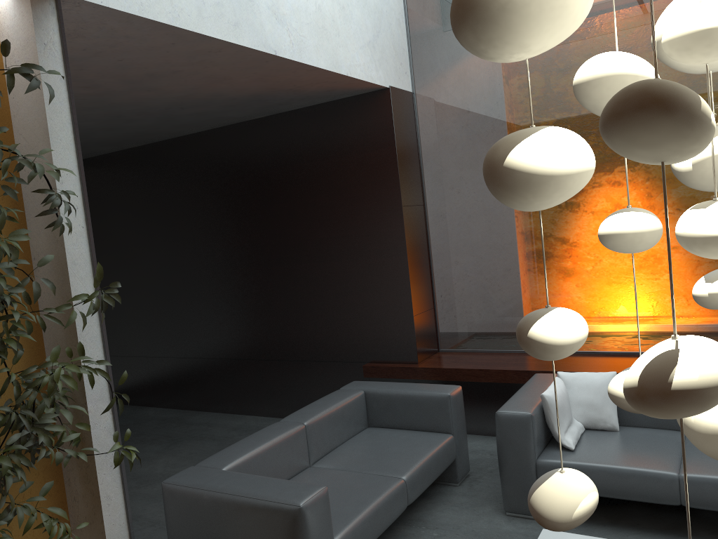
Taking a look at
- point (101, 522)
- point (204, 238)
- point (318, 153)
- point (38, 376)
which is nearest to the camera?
point (38, 376)

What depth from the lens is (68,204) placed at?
2.48 m

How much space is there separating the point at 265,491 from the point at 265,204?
3626 mm

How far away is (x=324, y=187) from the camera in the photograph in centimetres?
574

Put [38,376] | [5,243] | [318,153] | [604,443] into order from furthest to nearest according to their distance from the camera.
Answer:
[318,153] > [604,443] > [38,376] > [5,243]

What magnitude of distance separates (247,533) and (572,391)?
2.29 meters

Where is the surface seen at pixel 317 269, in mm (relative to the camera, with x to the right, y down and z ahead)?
(-388, -3, 5882)

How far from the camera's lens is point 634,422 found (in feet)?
13.2

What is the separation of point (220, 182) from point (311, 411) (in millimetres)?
3092

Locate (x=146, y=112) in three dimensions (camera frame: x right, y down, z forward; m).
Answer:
(-1.79, -1.32, 5.25)

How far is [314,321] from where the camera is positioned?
5.97 meters

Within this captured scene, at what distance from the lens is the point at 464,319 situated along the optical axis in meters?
5.70

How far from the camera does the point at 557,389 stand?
12.7 feet

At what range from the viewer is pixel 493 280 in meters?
5.52

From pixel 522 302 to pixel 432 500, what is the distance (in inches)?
79.2

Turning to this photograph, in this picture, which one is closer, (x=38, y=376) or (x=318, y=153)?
(x=38, y=376)

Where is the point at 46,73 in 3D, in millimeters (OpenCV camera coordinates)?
(-1315, -825, 2617)

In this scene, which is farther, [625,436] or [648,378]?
[625,436]

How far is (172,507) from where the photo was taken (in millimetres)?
3171

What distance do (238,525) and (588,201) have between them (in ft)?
12.0

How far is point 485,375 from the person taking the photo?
505 centimetres

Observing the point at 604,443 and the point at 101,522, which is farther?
the point at 604,443

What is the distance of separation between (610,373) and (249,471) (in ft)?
7.72
